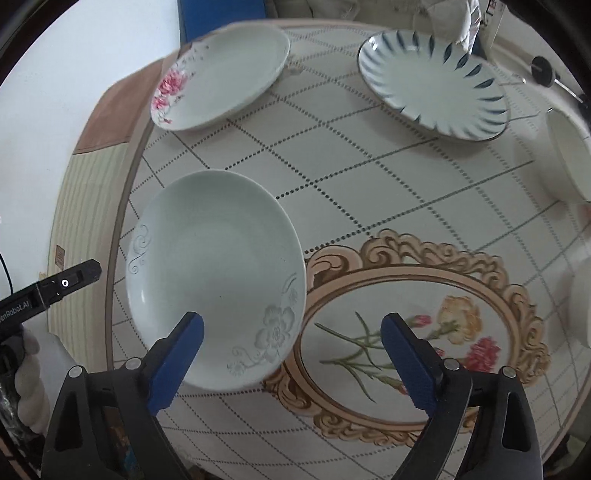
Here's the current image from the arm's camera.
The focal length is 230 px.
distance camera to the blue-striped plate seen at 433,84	196 millimeters
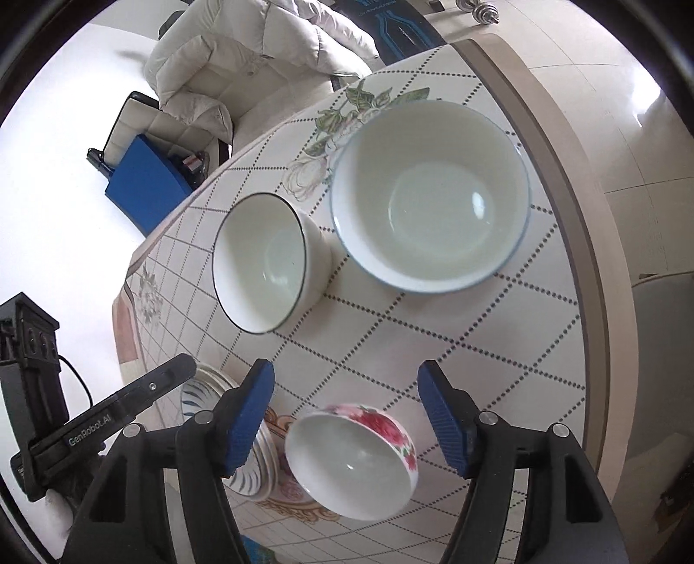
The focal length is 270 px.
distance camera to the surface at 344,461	211 millimeters
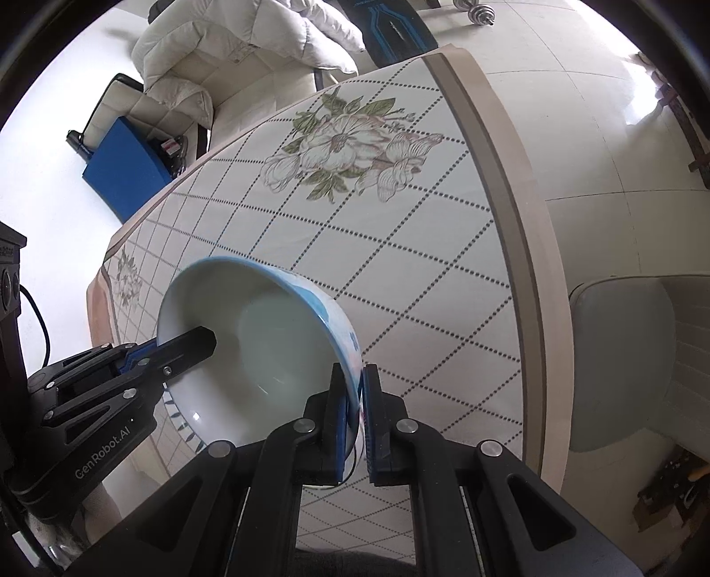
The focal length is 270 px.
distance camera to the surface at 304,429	75 millimeters
